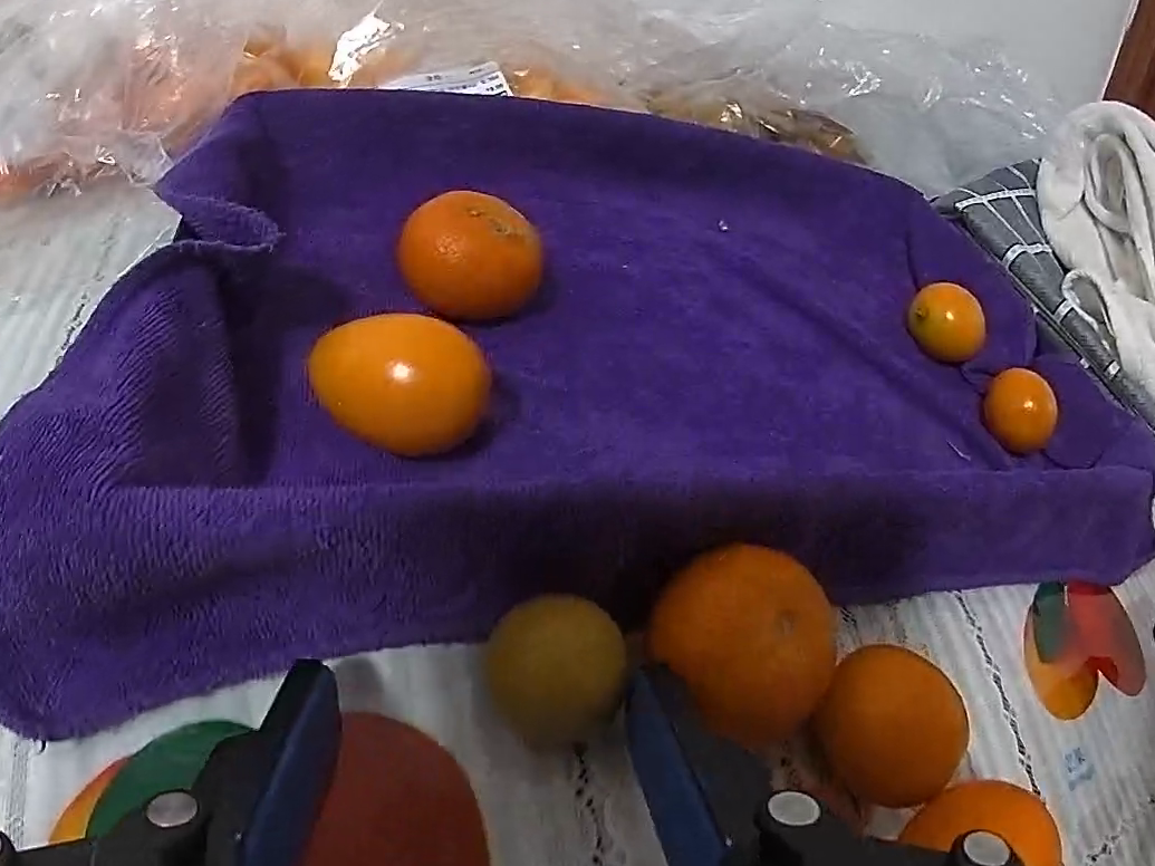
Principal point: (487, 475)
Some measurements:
Prompt: In centimeters, what is the displacement from the camera's optical center to the large orange mandarin? Use the axes x right, y down, z forward.
Response: (4.6, 2.4, 11.2)

